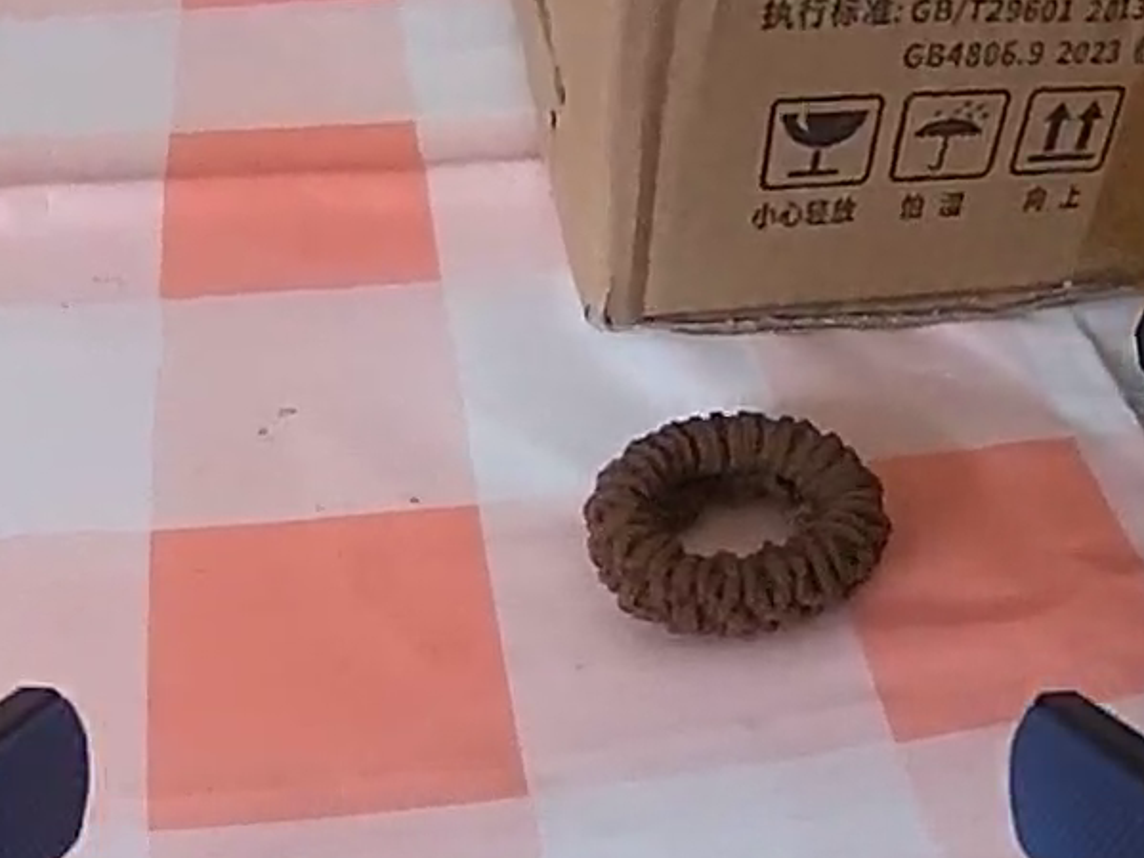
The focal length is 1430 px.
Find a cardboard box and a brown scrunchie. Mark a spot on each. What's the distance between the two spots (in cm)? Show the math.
Cardboard box: pixel (772, 138), depth ~ 23.7 cm
Brown scrunchie: pixel (719, 457), depth ~ 23.1 cm
Gap in the image plane ~ 5.4 cm
Depth gap = 23.7 - 23.1 = 0.6 cm
Distance = sqrt(gap in the image plane**2 + depth gap**2) = sqrt(5.4**2 + 0.6**2) = 5.4 cm
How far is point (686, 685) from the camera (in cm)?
21.5
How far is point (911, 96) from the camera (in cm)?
23.5
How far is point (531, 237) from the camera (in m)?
0.289
